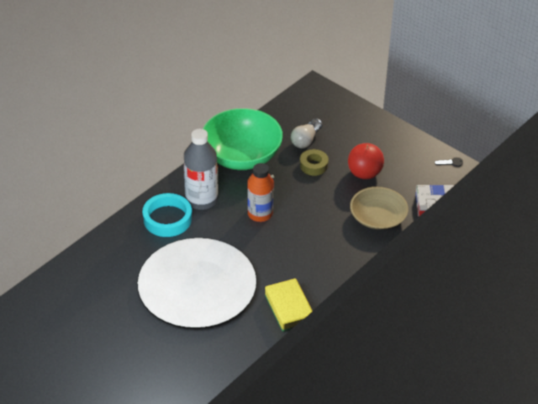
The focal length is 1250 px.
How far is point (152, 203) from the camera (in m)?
2.452
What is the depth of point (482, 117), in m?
2.955
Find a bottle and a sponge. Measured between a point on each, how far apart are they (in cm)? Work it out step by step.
Bottle: at (261, 194), depth ≈ 239.6 cm
Sponge: at (287, 303), depth ≈ 226.6 cm
Gap in the image plane ≈ 20.5 cm
Depth gap = 239.6 − 226.6 = 13.0 cm
Straight-line distance = √(gap in the image plane² + depth gap²) = √(20.5² + 13.0²) = 24.3 cm
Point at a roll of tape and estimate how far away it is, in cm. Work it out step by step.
Pixel: (163, 202)
Edges: (143, 215), (191, 215)
Size in the image = 191 − 143 = 48 px
True size ≈ 9.3 cm
Depth = focal length × true size ÷ size in the image = 1250 × 9.3 ÷ 48 = 242.2 cm
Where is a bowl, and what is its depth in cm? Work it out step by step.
Pixel: (379, 208)
Edges: (350, 208), (407, 208)
Size in the image = 407 − 350 = 57 px
True size ≈ 11.1 cm
Depth = focal length × true size ÷ size in the image = 1250 × 11.1 ÷ 57 = 243.4 cm
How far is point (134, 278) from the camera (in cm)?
234.0
